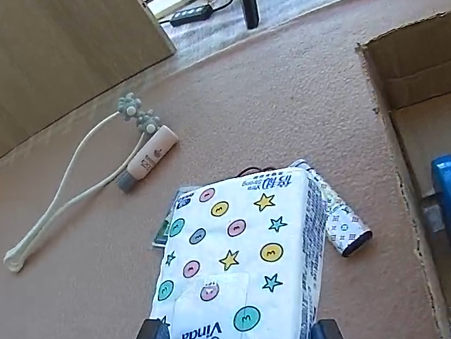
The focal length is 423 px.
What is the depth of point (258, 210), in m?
0.134
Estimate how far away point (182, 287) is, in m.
0.130
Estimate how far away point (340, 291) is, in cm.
24.1
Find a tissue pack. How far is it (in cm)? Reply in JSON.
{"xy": [245, 274], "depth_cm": 12.3}
